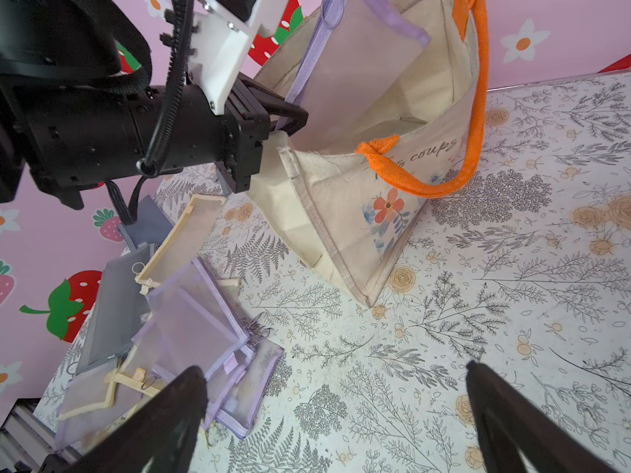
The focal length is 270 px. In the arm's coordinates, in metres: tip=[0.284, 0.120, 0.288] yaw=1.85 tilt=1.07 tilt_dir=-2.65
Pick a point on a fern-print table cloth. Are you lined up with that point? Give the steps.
Fern-print table cloth: pixel (553, 276)
Where the gripper would land if lowered vertically: (419, 404)
Gap right in the picture ≈ 0.180 m
Gap up in the picture ≈ 0.124 m
Picture right, in the arm's axes = (cos(yaw), sin(yaw)) = (cos(1.85), sin(1.85)) = (-0.276, 0.961)
Picture up, in the arm's axes = (-sin(yaw), cos(yaw)) = (-0.961, -0.276)
Move = gap right * picture right + gap up * picture up = 0.180 * (-0.276, 0.961) + 0.124 * (-0.961, -0.276) = (-0.169, 0.139) m
Target = tip + move = (0.284, 0.120) + (-0.169, 0.139) = (0.115, 0.259) m
Length of the move = sqrt((-0.169)^2 + 0.139^2) = 0.219 m
Lined up (within 0.02 m)? 0.219 >= 0.02, so no
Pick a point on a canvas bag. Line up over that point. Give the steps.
Canvas bag: pixel (340, 198)
Where the gripper would land if lowered vertically: (419, 404)
Gap right in the picture ≈ -0.029 m
Gap up in the picture ≈ 0.156 m
Picture right, in the arm's axes = (cos(yaw), sin(yaw)) = (cos(1.85), sin(1.85)) = (-0.276, 0.961)
Picture up, in the arm's axes = (-sin(yaw), cos(yaw)) = (-0.961, -0.276)
Move = gap right * picture right + gap up * picture up = -0.029 * (-0.276, 0.961) + 0.156 * (-0.961, -0.276) = (-0.142, -0.071) m
Target = tip + move = (0.284, 0.120) + (-0.142, -0.071) = (0.142, 0.049) m
Length of the move = sqrt((-0.142)^2 + (-0.071)^2) = 0.159 m
Lined up before moving (within 0.02 m)? 0.159 >= 0.02, so no
